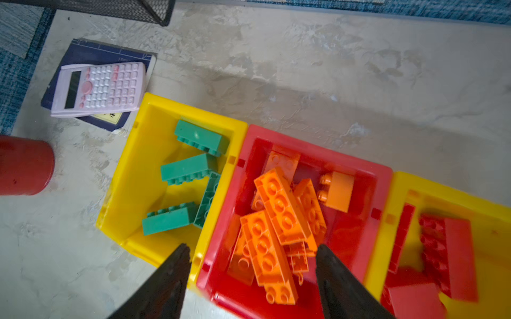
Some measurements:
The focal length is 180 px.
1. A tight bounding box around the calculator must grow to also include the green brick at pixel (210, 142). Which side edge has to be pushed outward, the left or right one?
right
2. After rotating the image 360 degrees, does the green brick at pixel (210, 142) appear to the left of the calculator?
no
3. In a vertically flipped version of this photo, is the yellow bin at pixel (139, 194) on the left or right?
left
4. Which way should the yellow bin at pixel (139, 194) slide to get farther from the centre of the photo, right or left?
left
5. If someone denied that the calculator is farther from the camera than the orange lego at pixel (284, 212), would they be right or wrong?
wrong
